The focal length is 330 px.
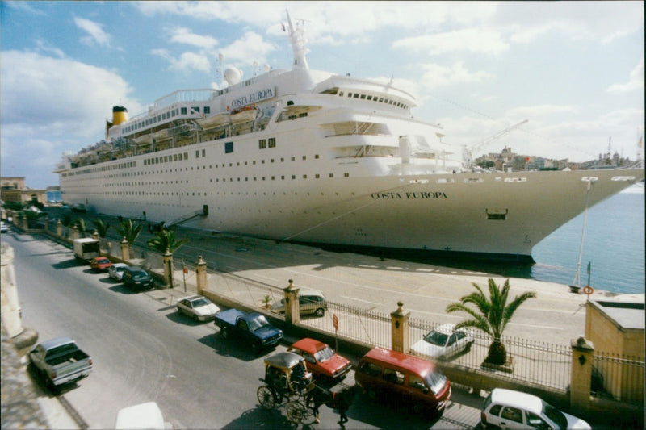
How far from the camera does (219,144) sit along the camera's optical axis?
1164 inches

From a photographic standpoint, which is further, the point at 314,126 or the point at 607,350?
the point at 314,126

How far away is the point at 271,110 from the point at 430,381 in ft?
82.4

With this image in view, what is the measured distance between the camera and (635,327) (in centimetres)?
640

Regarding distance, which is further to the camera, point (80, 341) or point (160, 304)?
point (160, 304)

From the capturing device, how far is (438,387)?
271 inches

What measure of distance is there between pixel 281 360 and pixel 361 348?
270 cm

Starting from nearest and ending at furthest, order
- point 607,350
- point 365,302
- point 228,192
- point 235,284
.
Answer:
1. point 607,350
2. point 365,302
3. point 235,284
4. point 228,192

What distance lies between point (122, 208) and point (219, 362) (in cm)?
5133

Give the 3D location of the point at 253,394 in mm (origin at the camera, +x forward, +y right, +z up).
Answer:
(7828, -1644, -4288)

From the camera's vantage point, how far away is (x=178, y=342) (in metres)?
10.6

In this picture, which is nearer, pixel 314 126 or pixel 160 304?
pixel 160 304

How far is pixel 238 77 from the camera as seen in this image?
38.8 m

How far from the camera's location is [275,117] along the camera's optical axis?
2430 cm

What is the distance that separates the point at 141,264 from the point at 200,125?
1693 cm

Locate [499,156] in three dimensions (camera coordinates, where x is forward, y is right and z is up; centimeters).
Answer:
(4659, 2500, 835)

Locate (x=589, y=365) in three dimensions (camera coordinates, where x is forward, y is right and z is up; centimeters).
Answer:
(645, 522, -295)

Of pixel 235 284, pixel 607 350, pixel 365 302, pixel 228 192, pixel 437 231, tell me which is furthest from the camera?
pixel 228 192

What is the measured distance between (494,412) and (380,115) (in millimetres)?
18581

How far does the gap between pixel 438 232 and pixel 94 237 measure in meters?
24.0

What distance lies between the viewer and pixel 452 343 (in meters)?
8.84

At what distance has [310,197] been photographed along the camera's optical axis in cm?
2189

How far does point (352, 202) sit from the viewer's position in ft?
67.7
